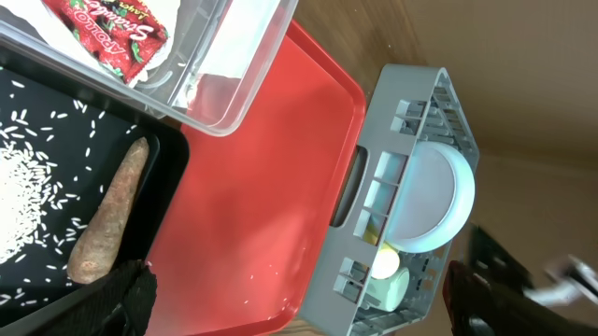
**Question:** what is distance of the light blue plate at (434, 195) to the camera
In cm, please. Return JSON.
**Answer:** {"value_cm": 43.0}

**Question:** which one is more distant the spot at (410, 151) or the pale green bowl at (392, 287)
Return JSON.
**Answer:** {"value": "pale green bowl at (392, 287)"}

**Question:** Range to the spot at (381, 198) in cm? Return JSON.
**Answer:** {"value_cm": 49.3}

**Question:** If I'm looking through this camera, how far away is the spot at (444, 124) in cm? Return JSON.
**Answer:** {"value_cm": 67.9}

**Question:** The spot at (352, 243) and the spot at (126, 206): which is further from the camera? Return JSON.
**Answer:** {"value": "spot at (352, 243)"}

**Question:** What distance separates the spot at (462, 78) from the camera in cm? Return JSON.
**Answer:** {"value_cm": 68.0}

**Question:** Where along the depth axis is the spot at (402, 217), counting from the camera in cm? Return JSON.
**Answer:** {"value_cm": 46.4}

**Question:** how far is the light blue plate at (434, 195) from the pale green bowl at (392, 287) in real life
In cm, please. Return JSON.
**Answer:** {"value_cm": 23.4}

